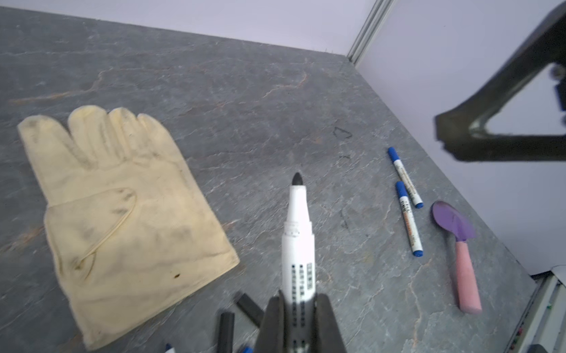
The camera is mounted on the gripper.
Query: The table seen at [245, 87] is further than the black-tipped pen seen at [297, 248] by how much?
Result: The distance from the camera to the table seen at [245, 87] minus the distance to the black-tipped pen seen at [297, 248] comes out to 0.363 m.
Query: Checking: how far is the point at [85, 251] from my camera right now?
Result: The estimated depth of the point at [85, 251] from the camera is 0.211 m.
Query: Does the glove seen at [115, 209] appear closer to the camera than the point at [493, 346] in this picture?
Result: Yes.
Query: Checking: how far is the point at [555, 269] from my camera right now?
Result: From where the picture was taken, the point at [555, 269] is about 0.446 m away.
